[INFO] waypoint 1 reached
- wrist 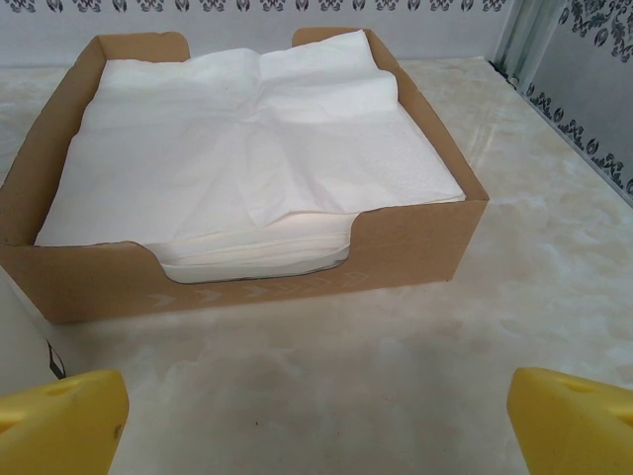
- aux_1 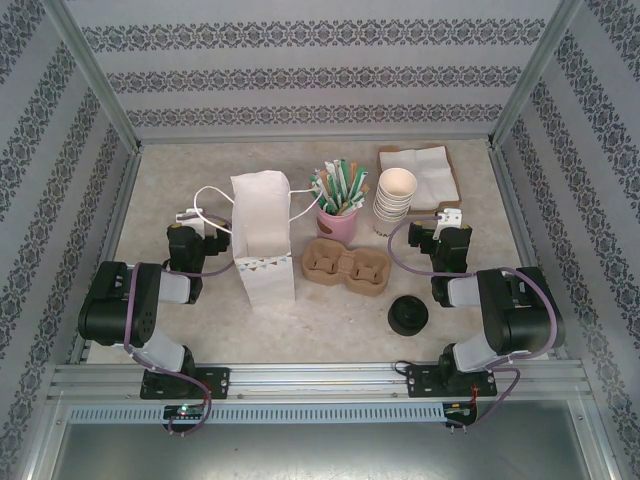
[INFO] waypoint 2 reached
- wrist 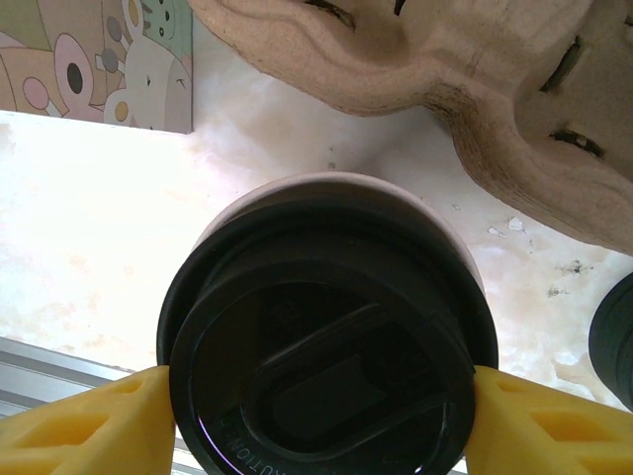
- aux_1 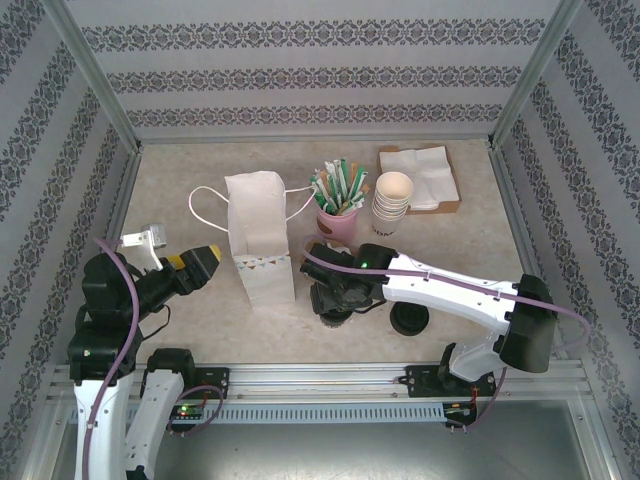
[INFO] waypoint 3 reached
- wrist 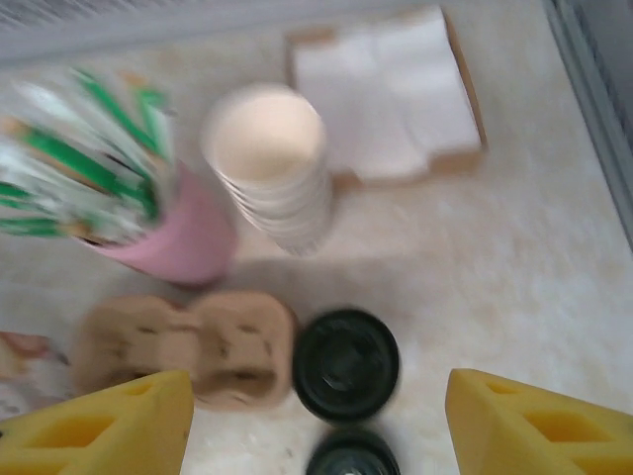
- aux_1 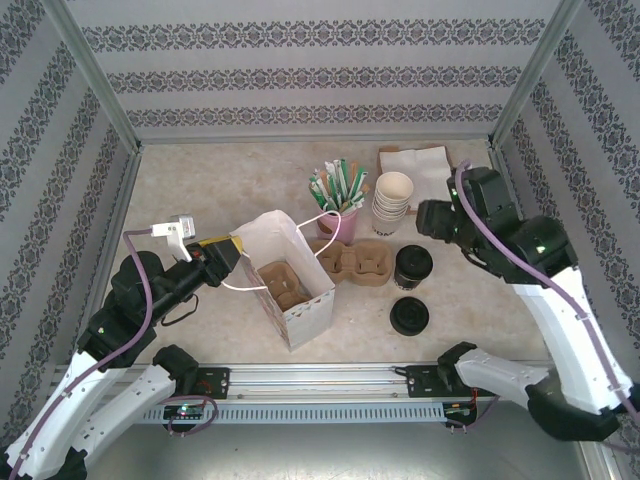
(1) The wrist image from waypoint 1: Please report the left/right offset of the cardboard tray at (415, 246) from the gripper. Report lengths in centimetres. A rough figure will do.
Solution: Best guess: 5cm to the right.
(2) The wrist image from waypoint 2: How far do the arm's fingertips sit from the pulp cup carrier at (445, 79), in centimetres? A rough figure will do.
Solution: approx 9cm
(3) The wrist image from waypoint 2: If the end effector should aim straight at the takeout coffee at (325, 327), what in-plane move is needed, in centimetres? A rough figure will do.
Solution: Go 0cm to the right and 2cm up.
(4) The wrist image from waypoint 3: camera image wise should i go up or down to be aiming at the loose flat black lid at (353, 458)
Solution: Down.
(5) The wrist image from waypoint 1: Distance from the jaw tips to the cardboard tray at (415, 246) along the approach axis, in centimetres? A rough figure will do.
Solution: It's 10cm.
